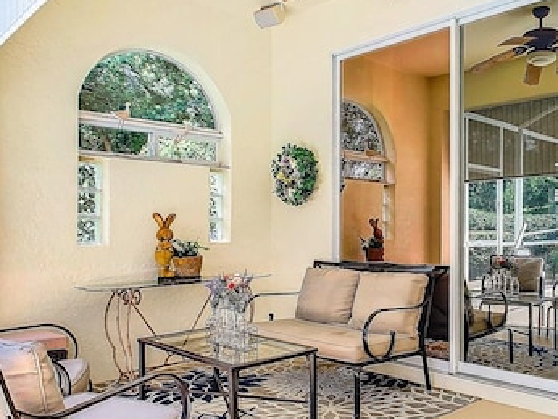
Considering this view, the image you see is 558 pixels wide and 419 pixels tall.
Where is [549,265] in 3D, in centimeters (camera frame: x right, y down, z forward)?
(193, 39, 372)

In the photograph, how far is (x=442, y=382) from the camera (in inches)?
157

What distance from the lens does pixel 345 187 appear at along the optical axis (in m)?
5.10

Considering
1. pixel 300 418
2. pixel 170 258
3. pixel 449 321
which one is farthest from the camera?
pixel 170 258

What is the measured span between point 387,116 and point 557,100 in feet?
5.50

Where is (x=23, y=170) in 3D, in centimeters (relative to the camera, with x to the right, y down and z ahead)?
(-181, -27, 444)

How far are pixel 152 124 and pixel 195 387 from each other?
2.26 m

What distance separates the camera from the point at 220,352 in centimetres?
334

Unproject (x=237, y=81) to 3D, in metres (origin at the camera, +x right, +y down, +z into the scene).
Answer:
(-0.36, -1.21, 5.53)

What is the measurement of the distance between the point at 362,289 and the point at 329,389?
30.7 inches

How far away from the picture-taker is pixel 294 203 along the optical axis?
5.32m

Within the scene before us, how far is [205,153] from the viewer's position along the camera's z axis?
5.40 meters

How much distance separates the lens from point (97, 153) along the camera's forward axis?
4806 mm

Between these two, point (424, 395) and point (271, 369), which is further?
point (271, 369)

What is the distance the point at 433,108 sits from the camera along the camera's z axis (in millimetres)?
4489

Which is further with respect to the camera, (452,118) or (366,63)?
(366,63)

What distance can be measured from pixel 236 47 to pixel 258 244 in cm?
189

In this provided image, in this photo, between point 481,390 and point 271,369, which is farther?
point 271,369

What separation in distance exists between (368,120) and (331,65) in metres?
0.60

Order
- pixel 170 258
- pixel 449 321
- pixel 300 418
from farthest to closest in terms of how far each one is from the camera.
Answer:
pixel 170 258
pixel 449 321
pixel 300 418

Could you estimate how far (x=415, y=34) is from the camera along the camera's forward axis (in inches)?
175

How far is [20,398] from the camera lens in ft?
5.92

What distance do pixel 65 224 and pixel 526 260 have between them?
3490mm
